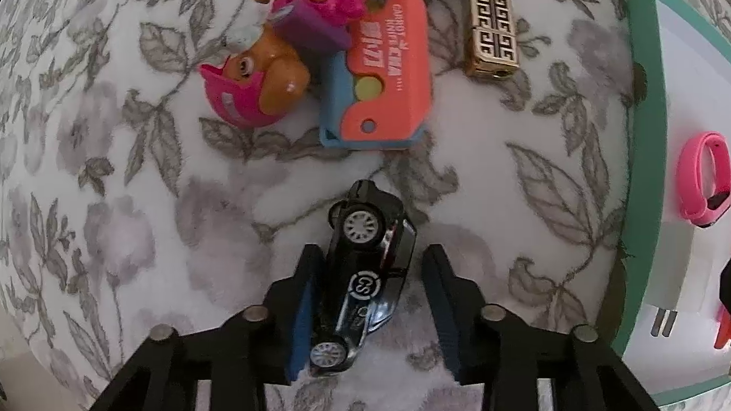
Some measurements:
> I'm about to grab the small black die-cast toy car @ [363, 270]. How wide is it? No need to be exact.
About 3 centimetres.
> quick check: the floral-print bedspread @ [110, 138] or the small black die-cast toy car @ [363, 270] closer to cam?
The small black die-cast toy car.
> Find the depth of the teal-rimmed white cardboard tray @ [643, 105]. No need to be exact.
About 12 centimetres.
